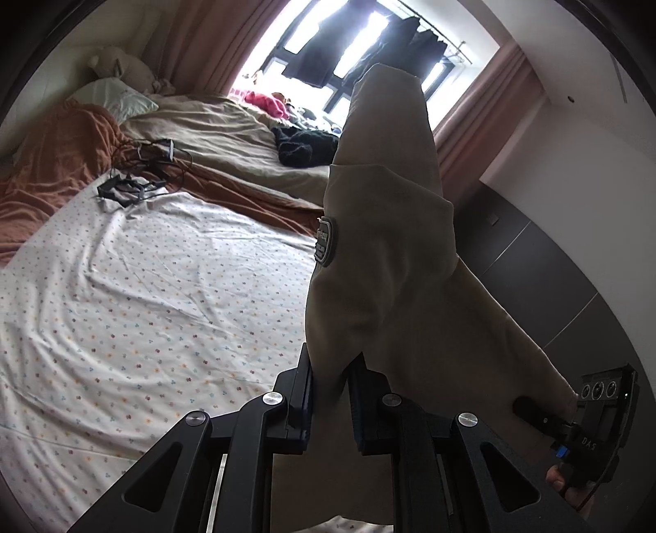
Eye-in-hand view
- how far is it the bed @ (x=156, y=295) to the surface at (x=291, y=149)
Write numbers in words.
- Ninety-four centimetres
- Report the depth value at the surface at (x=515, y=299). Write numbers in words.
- One hundred twenty-six centimetres
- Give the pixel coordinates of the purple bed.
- No purple bed in this image
